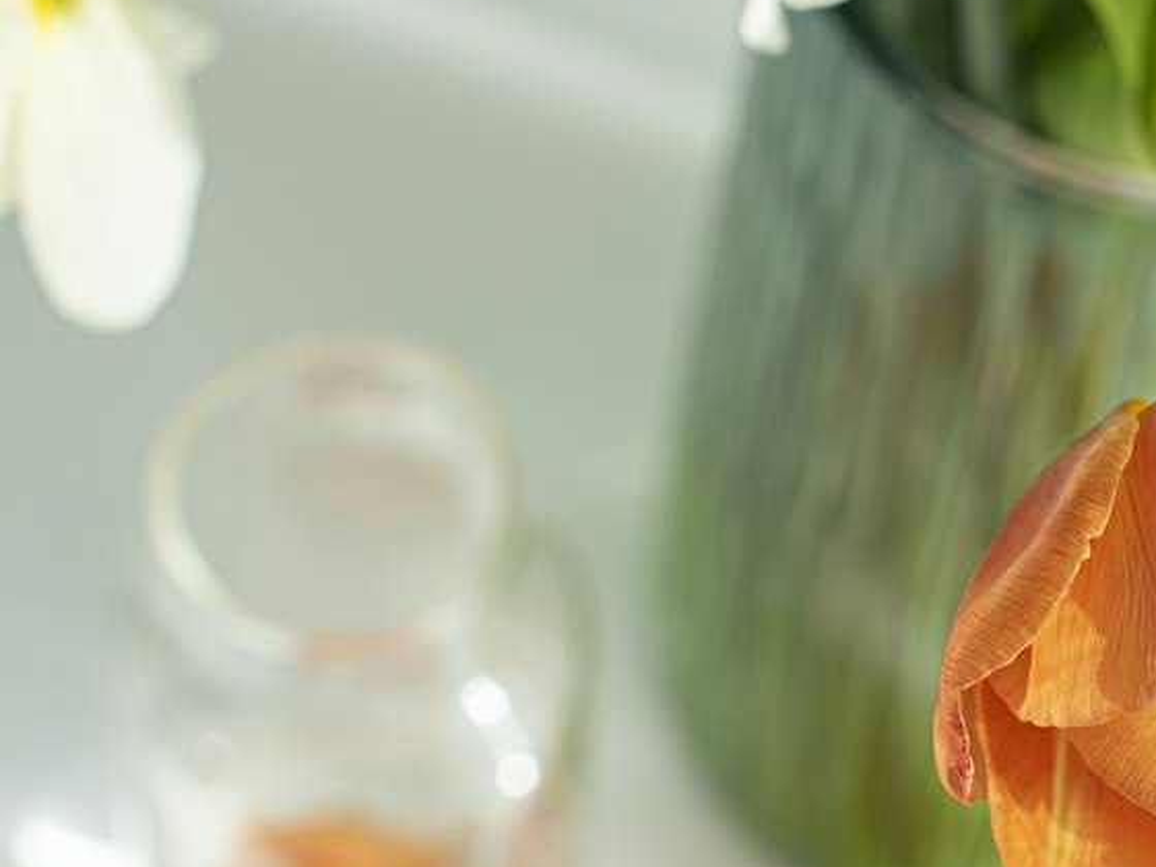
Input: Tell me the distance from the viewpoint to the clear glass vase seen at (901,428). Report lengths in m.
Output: 0.634
